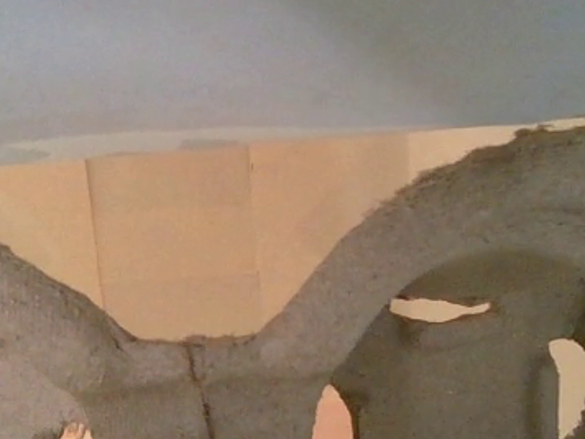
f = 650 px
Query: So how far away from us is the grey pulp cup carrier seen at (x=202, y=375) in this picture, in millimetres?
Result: Around 65 mm
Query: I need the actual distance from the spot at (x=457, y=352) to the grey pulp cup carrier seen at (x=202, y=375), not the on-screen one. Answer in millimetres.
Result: Around 69 mm
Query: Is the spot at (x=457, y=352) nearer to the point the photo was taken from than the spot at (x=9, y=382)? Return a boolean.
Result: False
